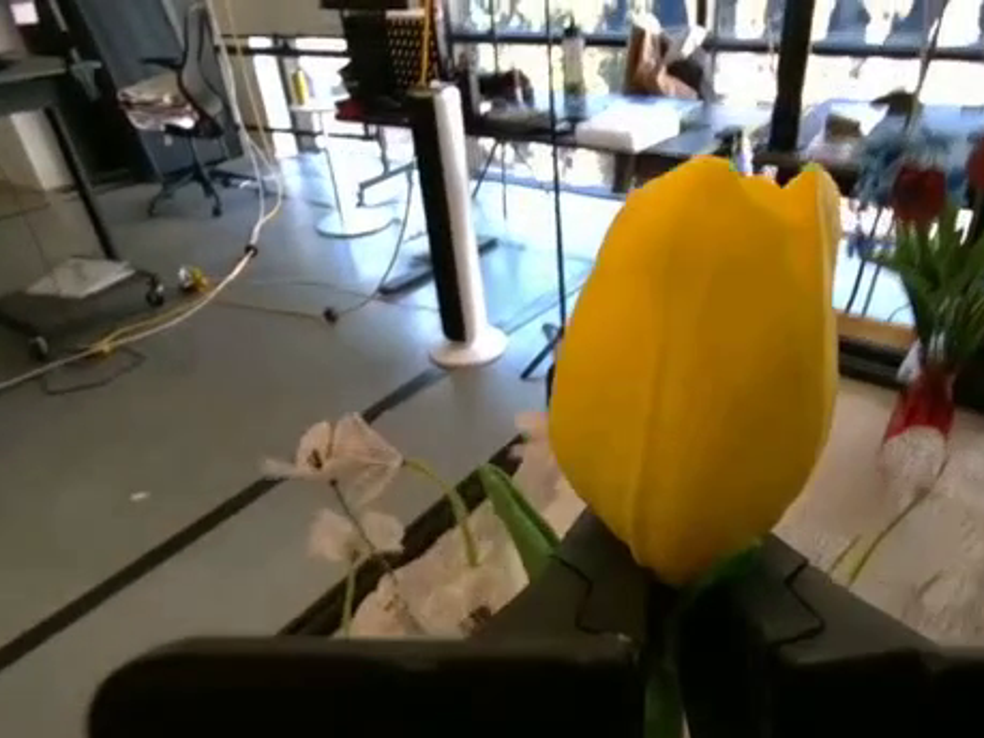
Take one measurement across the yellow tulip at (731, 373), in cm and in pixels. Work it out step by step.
Real size ≈ 3.2 cm
Edge pixels: (559, 349), (837, 388)
Size in the image = √((837 - 559)² + (388 - 349)²) = 281 px
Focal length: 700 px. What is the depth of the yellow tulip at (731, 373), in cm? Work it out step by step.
Distance = focal length · real size / size in the image = 700 · 3.2 / 281 = 8.0 cm
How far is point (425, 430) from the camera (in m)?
2.114
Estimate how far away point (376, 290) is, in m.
2.968
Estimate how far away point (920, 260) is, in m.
0.524
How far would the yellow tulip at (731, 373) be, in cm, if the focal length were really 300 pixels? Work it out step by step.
Distance = focal length · real size / size in the image = 300 · 3.2 / 281 = 3.4 cm
